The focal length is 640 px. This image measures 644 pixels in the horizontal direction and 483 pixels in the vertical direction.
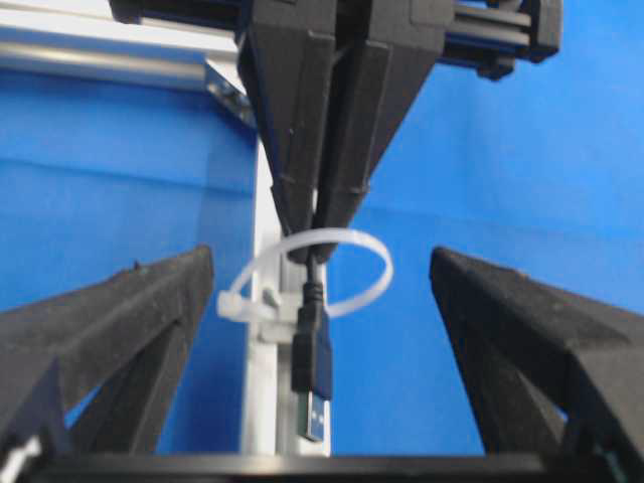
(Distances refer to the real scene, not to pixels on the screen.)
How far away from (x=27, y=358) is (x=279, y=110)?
0.12 metres

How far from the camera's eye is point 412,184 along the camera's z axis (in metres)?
0.33

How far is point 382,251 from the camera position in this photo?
20.8cm

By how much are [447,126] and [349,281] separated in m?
0.13

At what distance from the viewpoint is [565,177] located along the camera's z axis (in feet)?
1.17

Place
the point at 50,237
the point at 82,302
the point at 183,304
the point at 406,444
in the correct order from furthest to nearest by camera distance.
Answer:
the point at 50,237
the point at 406,444
the point at 183,304
the point at 82,302

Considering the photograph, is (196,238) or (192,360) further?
(196,238)

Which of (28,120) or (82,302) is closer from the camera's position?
(82,302)

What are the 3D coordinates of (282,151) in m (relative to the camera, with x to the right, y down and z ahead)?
(-0.008, -0.026, 0.192)

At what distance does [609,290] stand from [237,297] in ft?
0.63

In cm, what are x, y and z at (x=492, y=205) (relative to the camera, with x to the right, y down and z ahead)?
(9.5, -1.6, 33.3)

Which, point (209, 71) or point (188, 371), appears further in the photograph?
point (209, 71)

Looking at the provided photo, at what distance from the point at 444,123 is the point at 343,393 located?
18.5 centimetres

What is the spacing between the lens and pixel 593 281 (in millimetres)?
312

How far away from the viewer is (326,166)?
8.16 inches

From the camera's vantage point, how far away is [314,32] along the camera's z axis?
17.6 cm

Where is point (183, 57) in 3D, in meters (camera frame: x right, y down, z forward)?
(-0.065, -0.093, 0.331)

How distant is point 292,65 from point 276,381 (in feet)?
0.34

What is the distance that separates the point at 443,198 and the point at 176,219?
135 millimetres

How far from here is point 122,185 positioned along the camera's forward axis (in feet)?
0.98

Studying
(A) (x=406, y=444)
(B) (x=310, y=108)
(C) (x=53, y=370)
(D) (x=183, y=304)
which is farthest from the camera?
(A) (x=406, y=444)

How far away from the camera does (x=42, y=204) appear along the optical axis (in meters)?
0.28

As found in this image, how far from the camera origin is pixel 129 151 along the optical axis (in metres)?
0.31
